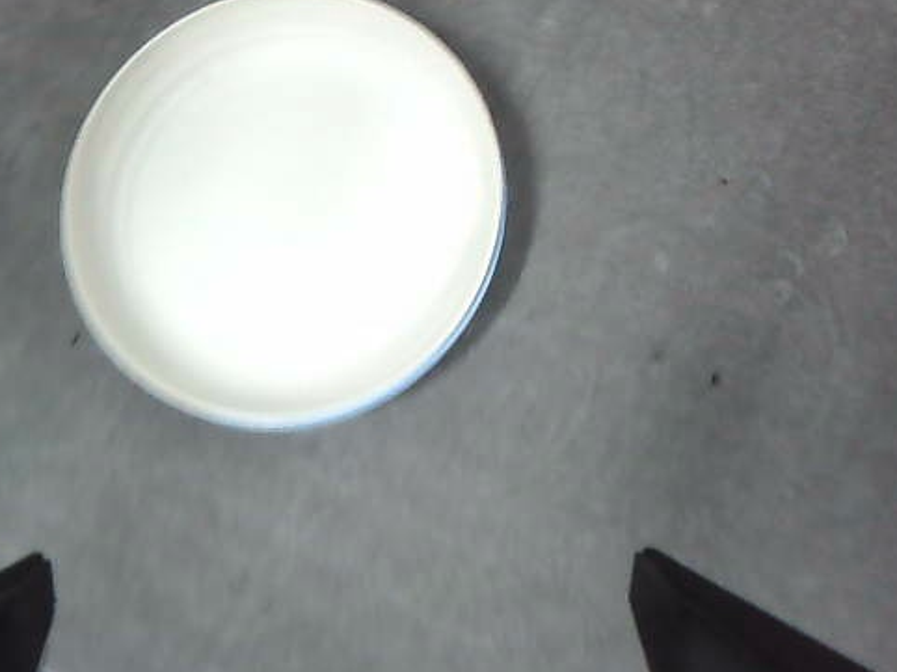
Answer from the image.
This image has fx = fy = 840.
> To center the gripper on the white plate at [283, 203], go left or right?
Left.
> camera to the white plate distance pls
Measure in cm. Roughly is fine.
40 centimetres.
